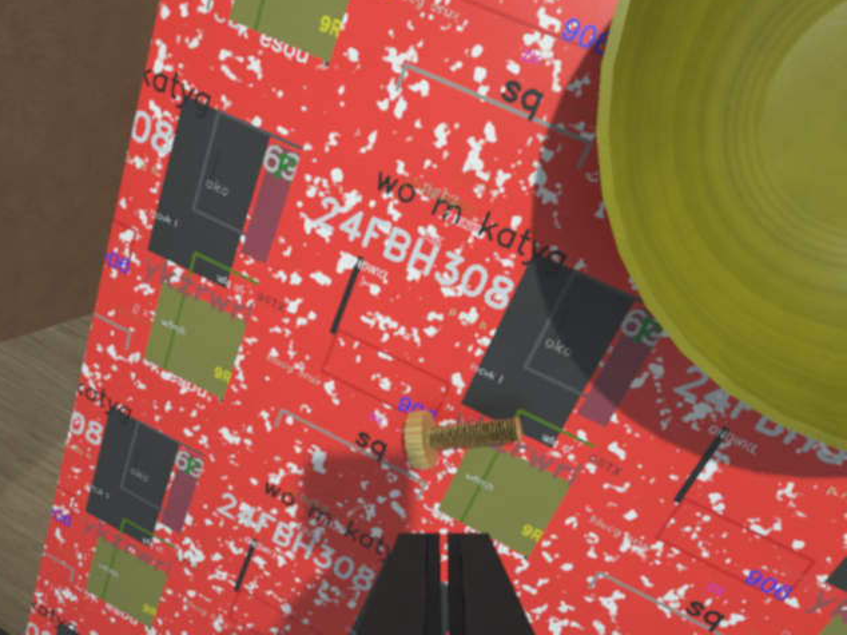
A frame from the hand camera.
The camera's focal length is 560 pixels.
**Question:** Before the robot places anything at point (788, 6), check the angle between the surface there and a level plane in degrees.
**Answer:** 11°.

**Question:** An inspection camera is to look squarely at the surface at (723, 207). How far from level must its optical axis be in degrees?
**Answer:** 56°.

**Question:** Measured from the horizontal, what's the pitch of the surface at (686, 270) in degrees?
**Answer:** 54°.

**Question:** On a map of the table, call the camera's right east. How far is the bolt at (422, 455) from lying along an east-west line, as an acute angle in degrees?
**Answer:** 13°.

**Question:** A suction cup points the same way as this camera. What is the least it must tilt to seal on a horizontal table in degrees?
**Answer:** 20°.

